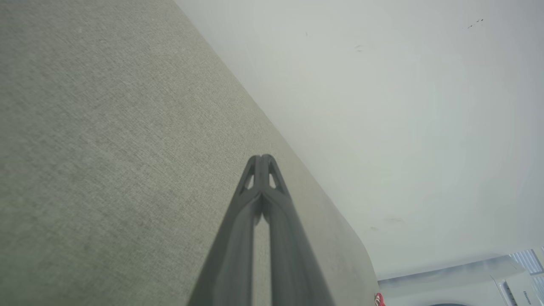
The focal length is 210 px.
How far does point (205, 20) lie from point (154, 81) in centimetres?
43.2

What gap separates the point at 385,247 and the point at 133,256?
1.15 meters

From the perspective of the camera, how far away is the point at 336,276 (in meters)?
0.35

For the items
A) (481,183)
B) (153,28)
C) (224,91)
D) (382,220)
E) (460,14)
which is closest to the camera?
(153,28)

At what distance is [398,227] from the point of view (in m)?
0.90

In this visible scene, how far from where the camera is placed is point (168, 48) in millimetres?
259

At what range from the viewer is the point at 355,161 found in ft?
2.41

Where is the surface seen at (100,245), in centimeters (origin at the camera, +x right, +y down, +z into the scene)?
(-11.1, 6.4, 13.0)

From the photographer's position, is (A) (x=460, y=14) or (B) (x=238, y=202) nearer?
(B) (x=238, y=202)

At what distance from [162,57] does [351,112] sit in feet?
1.76

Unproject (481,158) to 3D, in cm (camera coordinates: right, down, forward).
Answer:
(67.4, 4.0, 64.4)

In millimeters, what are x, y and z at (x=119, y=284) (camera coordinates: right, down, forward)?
(-99, 90, 130)

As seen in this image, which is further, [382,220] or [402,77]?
[382,220]

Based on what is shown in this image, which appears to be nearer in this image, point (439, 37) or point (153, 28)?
point (153, 28)

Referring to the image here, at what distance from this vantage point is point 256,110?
387 millimetres

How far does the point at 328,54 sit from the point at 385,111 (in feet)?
0.79

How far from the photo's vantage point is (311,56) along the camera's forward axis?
562 mm

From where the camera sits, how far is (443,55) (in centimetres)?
50.5

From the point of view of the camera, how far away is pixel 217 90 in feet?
1.01

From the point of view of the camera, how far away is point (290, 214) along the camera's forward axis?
70 millimetres

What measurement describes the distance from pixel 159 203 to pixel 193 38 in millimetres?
268

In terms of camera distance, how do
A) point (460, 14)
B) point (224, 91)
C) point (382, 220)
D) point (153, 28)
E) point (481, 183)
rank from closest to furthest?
1. point (153, 28)
2. point (224, 91)
3. point (460, 14)
4. point (481, 183)
5. point (382, 220)

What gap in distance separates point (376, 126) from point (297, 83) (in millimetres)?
279
